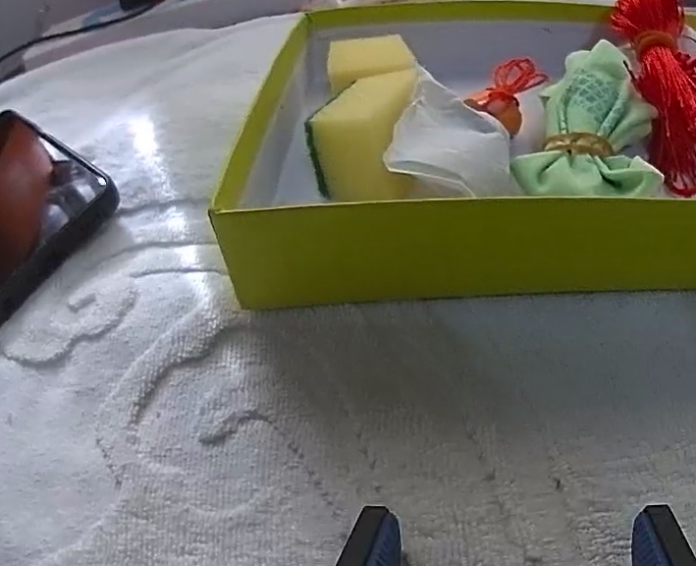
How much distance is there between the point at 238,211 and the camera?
14.5 cm

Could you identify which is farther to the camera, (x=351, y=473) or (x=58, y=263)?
(x=58, y=263)

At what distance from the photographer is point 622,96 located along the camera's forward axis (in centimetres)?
18.5

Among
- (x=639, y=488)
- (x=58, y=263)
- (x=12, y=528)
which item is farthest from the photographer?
(x=58, y=263)

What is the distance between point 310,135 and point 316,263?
0.049 meters

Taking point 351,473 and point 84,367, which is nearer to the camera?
point 351,473

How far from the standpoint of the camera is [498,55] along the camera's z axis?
249 millimetres

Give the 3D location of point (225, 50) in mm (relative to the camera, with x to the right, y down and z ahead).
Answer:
(-74, -128, 317)

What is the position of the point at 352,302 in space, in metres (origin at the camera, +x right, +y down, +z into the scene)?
(0.001, 0.005, 0.166)

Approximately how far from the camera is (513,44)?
0.808 ft

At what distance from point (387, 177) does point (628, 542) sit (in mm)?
122

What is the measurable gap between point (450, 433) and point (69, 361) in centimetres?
12.0

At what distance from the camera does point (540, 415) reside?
0.136 metres

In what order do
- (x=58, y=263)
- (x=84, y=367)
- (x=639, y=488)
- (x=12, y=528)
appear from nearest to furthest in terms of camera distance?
(x=639, y=488), (x=12, y=528), (x=84, y=367), (x=58, y=263)

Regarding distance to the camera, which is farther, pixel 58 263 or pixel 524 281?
pixel 58 263

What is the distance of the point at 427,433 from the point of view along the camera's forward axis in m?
0.139

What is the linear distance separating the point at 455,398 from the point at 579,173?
7.7cm

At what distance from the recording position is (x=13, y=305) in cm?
19.7

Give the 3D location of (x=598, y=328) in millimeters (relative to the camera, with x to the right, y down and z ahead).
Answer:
(66, 12, 151)

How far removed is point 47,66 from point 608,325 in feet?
1.269

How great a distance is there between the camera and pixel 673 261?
0.144 meters

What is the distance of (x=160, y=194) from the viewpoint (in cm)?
22.8

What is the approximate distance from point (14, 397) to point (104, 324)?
0.038 metres
